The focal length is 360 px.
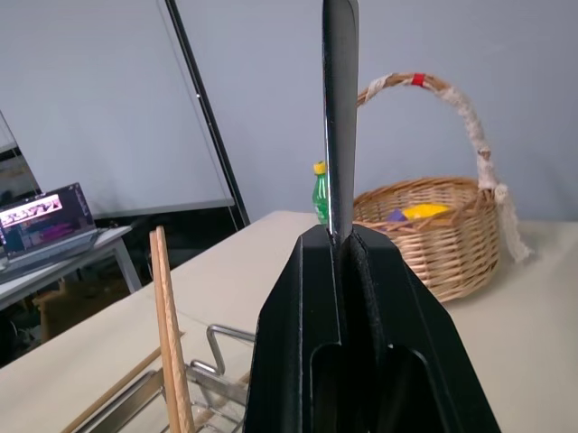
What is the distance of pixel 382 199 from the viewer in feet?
1.826

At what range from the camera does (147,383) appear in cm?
19.8

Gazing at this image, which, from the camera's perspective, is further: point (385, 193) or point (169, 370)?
point (385, 193)

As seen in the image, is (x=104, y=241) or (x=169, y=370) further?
(x=104, y=241)

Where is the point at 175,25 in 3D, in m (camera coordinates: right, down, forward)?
(-0.344, -0.596, 1.104)

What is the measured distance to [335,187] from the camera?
0.084m

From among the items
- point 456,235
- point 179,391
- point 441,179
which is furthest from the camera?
point 441,179

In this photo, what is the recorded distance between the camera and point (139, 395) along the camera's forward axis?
0.195 m

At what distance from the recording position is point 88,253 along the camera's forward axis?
117.7 cm

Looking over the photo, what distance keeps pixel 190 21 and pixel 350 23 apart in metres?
1.189

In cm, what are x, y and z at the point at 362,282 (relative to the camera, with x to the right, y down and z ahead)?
(1.5, 1.3, 7.0)

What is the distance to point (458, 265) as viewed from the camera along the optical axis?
0.384m

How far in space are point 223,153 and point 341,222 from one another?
1195 mm

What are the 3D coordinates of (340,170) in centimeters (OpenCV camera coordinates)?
(1.3, -1.0, 8.3)

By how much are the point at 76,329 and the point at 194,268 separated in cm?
23.3

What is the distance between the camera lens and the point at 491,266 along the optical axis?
416 mm

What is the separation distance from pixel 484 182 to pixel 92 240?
1208 millimetres

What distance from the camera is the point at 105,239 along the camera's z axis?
3.938ft

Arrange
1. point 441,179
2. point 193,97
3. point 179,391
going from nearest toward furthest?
point 179,391 → point 441,179 → point 193,97

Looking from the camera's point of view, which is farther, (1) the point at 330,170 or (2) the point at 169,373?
(2) the point at 169,373

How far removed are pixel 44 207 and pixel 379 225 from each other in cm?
124.7

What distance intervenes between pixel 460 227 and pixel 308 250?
1.150ft

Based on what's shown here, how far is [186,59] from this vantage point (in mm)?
1133
